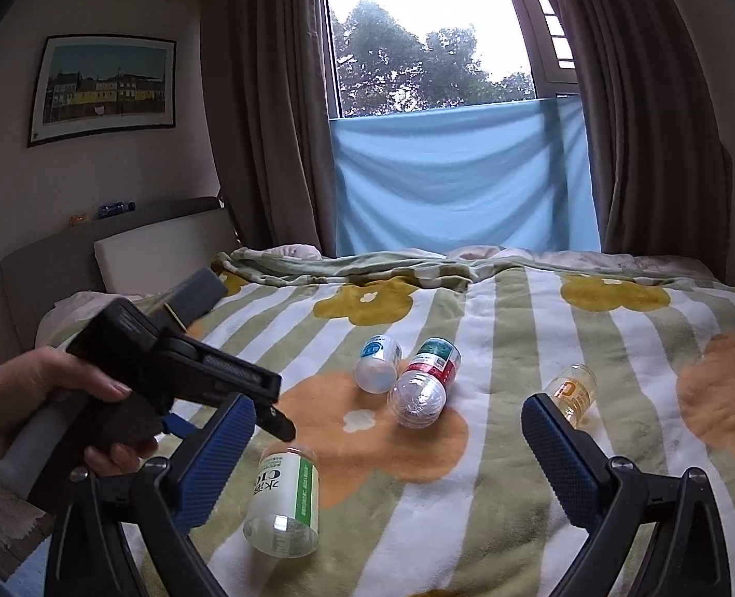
Between the surface at (175, 303) and the surface at (478, 210), the object deeper in the scene is the surface at (478, 210).
In camera coordinates, the surface at (477, 35) has a depth of 865 mm.
Relative to the camera, the surface at (582, 454) sits at a depth of 68 mm.
The camera sees the surface at (600, 211) at a depth of 757 mm.
Measured from the camera, the surface at (584, 235) is 893 mm away.
From where the picture was taken, the surface at (148, 483) is about 57 mm away.
